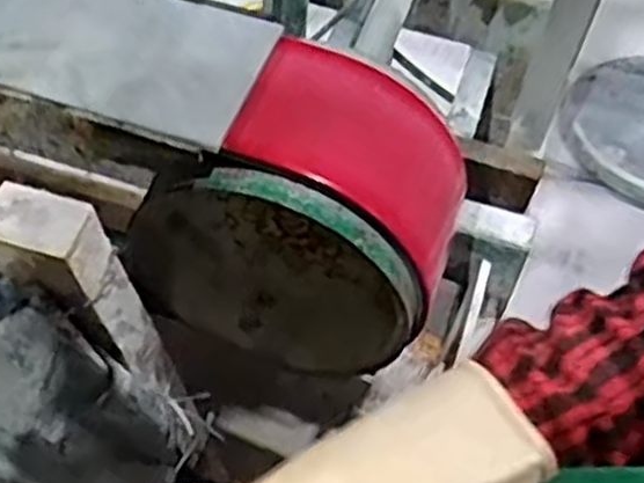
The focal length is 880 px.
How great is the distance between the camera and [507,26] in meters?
1.257

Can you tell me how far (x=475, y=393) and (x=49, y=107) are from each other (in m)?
0.457

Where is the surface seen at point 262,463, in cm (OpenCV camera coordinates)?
(-9.4, 34.9, 136.1)

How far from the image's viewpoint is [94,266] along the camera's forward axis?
2.209 feet

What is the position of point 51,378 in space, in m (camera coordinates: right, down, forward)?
(-0.240, 0.121, 0.767)

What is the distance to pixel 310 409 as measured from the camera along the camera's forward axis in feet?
4.443

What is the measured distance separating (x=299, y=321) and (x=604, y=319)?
0.568m

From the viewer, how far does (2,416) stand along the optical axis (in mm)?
830

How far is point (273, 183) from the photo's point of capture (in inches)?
26.57

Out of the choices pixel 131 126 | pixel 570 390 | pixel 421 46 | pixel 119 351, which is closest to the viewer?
pixel 570 390

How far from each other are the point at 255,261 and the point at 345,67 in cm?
23.0

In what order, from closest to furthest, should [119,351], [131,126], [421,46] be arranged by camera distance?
[131,126] < [119,351] < [421,46]

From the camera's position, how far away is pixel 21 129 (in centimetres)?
71.5

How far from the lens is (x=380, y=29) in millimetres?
980

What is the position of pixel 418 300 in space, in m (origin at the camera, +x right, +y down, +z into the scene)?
(0.080, 0.049, 0.727)

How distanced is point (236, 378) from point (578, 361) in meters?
1.035

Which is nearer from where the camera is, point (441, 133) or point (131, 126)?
point (131, 126)

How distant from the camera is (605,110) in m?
1.740

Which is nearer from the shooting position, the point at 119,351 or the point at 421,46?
the point at 119,351

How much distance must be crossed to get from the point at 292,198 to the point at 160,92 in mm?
139

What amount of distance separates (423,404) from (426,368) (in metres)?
0.611

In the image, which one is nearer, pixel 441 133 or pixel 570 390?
pixel 570 390

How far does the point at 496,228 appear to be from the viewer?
100.1cm
